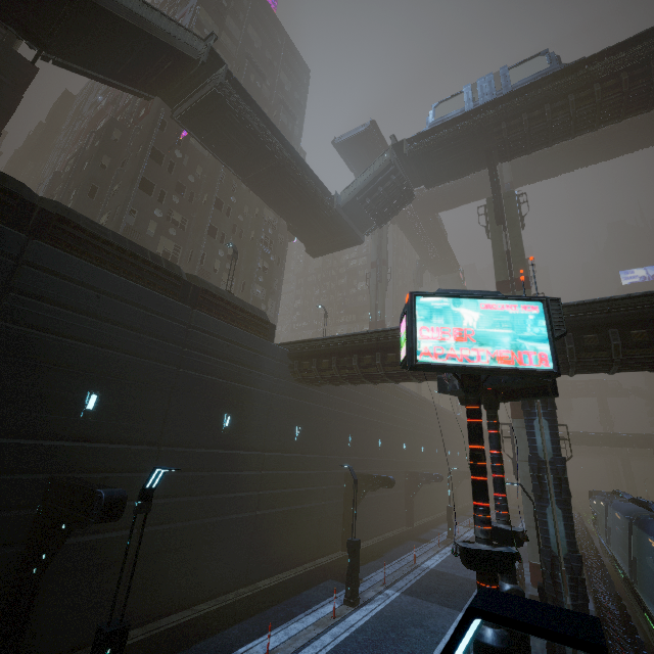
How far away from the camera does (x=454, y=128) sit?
2458 centimetres

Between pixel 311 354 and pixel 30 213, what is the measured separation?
13289 mm

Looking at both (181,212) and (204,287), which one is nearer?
(204,287)

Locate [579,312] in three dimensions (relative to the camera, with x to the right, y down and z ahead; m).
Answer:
(9.95, -0.58, 12.86)

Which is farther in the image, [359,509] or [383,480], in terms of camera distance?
[359,509]

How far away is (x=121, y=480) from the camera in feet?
38.0

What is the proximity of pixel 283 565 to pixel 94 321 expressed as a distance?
619 inches

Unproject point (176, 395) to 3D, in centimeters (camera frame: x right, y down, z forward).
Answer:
(-643, 294, 1395)

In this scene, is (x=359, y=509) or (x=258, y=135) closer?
(x=258, y=135)

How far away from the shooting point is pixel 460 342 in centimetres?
600

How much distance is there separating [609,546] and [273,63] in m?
58.1

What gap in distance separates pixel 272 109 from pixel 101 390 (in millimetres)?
42011

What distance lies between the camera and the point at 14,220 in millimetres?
10414

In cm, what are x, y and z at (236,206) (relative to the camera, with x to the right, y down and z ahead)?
(-884, -1174, 3197)

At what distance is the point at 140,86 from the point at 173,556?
82.0 ft

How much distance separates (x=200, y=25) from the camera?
102ft

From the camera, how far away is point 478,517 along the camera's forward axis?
215 inches

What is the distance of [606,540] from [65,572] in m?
30.0

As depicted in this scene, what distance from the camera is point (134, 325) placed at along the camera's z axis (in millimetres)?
12664

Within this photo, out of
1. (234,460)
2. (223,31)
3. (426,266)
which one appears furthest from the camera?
(426,266)

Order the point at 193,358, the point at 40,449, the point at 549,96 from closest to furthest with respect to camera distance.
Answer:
the point at 40,449 < the point at 193,358 < the point at 549,96

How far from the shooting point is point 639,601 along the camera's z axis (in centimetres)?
1305

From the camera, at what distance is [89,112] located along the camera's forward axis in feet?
144
